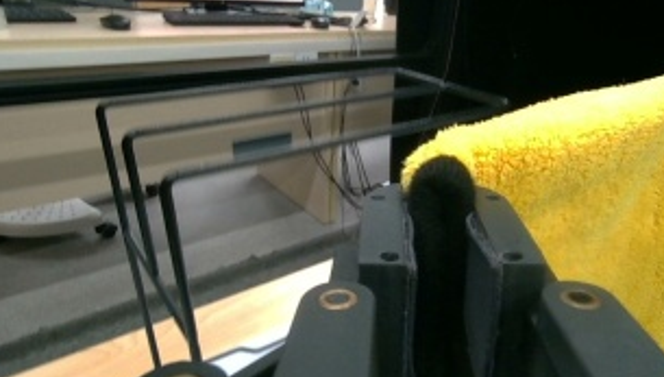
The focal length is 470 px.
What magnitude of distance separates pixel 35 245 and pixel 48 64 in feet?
2.69

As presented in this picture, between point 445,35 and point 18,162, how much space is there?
118.7 cm

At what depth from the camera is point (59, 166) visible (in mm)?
1306

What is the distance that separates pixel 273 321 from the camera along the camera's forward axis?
1.669ft

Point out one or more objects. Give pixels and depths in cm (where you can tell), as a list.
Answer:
- wooden desk (53, 44): 117.1 cm
- keyboard (231, 16): 159.8 cm
- black wire rack (249, 142)

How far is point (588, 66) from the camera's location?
121.5 centimetres

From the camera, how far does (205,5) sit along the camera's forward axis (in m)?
1.66

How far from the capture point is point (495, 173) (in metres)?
0.10

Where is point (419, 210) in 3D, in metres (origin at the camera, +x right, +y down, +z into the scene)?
(0.016, 0.004, 0.085)

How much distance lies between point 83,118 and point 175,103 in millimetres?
229

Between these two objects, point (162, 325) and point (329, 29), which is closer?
point (162, 325)

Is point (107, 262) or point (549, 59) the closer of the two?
point (549, 59)

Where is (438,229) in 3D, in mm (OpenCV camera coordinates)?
(20, 8, 85)

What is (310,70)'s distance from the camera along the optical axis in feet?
3.94

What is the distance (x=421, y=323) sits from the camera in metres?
0.09

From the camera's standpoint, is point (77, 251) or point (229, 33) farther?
point (77, 251)

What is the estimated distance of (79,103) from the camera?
50.00 inches

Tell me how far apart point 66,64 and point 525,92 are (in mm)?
1236
